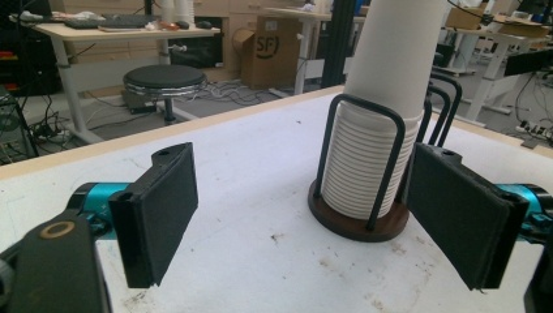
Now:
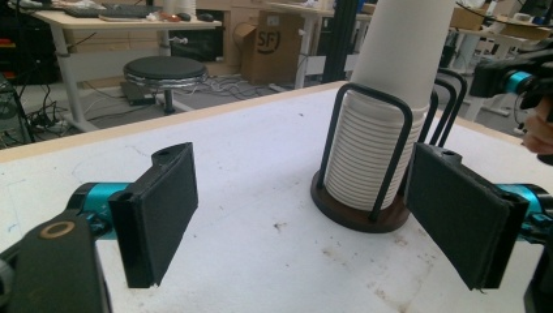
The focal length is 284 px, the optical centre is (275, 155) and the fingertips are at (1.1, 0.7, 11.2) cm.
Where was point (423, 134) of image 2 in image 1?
[420, 136]
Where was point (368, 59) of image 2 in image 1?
[359, 70]
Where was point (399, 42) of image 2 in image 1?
[390, 53]
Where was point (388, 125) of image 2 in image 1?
[381, 136]
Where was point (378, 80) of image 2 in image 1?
[370, 91]
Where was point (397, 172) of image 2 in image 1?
[392, 181]
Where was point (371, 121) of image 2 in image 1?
[364, 132]
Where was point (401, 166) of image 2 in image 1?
[396, 174]
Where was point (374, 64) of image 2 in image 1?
[366, 75]
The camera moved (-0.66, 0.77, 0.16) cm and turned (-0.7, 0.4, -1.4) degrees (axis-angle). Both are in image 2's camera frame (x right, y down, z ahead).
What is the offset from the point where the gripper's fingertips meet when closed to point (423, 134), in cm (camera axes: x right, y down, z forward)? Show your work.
In image 1: (420, 136)
Lens distortion: small
Without the rotation = (420, 136) rotated by (0.7, -0.4, 1.4) degrees = (418, 136)
Disparity in x = 418 − 423 = -5 px, too small to triangulate
Depth ≈ 27.3 cm
Right of the camera ≈ 14.4 cm
Down from the camera ≈ -2.0 cm
From the fingertips = (right, down, depth) − fingertips = (14.4, -2.0, 27.3) − (1.1, 0.7, 11.2) = (13.3, -2.7, 16.1) cm
Would the fingertips close on that exact spot? no
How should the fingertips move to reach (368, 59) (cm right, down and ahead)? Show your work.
In image 1: (359, 70)
Lens distortion: small
Without the rotation = (359, 70) rotated by (0.7, -0.4, 1.4) degrees = (359, 68)
Disparity in x = 359 − 368 = -9 px, too small to triangulate
Depth ≈ 23.1 cm
Right of the camera = (x − centre x) × depth / focal length = (368 − 275) × 23.1 / 284 = 7.6 cm
Down from the camera = (y − centre y) × depth / focal length = (59 − 155) × 23.1 / 284 = -7.8 cm
From the fingertips = (right, down, depth) − fingertips = (7.6, -7.8, 23.1) − (1.1, 0.7, 11.2) = (6.5, -8.5, 11.9) cm
Would the fingertips close on that exact spot? no
